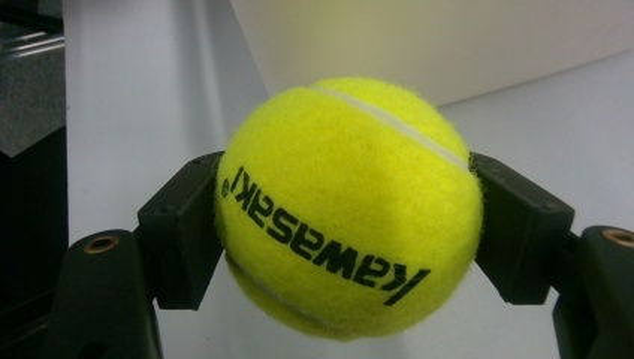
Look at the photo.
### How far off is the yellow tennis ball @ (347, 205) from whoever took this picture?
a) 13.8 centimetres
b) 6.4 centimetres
b

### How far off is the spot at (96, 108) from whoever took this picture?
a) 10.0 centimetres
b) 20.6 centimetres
b

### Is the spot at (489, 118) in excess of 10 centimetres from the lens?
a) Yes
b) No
a

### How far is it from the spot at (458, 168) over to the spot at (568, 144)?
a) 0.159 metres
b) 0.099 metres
a

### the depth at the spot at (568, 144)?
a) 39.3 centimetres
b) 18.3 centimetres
b

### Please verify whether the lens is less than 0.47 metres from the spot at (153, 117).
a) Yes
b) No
a

